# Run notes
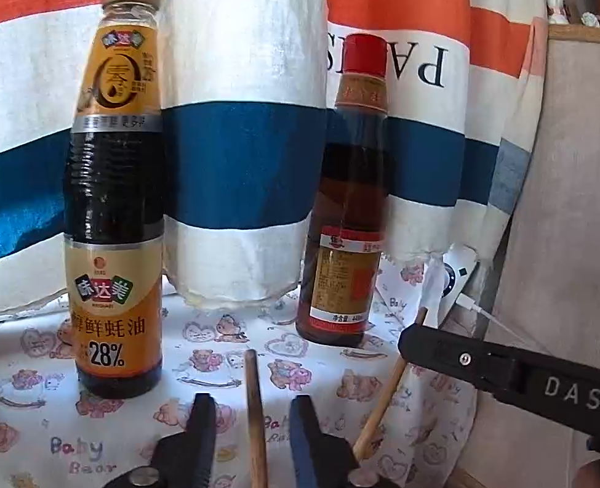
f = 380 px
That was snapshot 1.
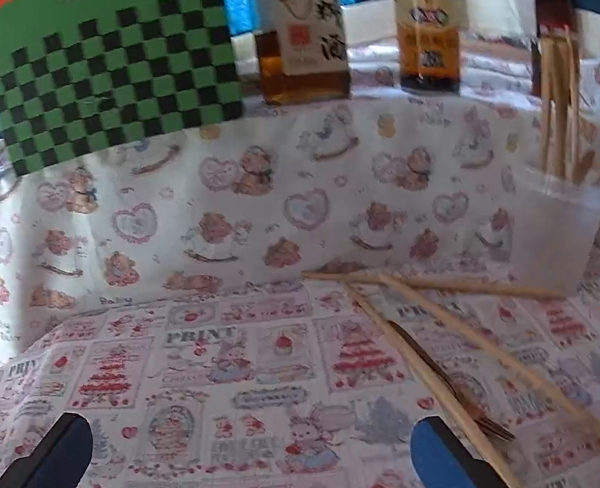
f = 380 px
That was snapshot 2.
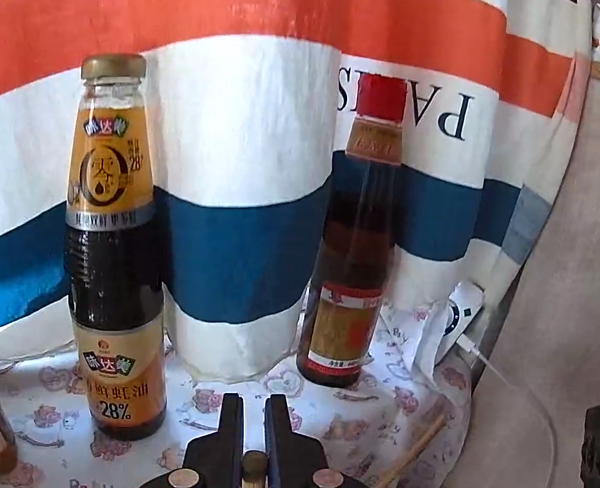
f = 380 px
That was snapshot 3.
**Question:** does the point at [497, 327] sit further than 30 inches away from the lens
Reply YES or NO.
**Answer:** NO

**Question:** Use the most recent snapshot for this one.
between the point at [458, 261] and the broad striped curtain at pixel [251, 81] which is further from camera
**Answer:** point at [458, 261]

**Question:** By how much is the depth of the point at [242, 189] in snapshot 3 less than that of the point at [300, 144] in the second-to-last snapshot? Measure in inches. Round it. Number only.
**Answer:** 4

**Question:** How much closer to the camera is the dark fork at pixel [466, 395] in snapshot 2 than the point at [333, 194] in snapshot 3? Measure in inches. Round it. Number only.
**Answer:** 3

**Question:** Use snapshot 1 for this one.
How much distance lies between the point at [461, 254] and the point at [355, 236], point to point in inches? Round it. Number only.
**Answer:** 6

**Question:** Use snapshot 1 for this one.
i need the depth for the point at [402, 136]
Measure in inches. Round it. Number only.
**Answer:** 11

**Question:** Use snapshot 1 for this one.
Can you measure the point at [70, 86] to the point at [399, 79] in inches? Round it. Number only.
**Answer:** 9

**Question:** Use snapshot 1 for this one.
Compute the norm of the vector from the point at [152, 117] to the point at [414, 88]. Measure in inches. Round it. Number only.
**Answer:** 8

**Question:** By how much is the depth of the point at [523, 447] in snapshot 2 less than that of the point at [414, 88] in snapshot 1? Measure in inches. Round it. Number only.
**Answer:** 5

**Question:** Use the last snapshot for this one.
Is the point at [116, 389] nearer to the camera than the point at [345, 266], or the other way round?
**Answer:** point at [116, 389]

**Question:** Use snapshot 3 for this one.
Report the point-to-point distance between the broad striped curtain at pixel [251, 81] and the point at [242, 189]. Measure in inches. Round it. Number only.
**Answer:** 2

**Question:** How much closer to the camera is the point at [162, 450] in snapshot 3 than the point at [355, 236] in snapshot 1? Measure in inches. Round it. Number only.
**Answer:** 3

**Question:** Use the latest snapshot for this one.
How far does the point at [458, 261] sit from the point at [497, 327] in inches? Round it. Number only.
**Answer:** 4

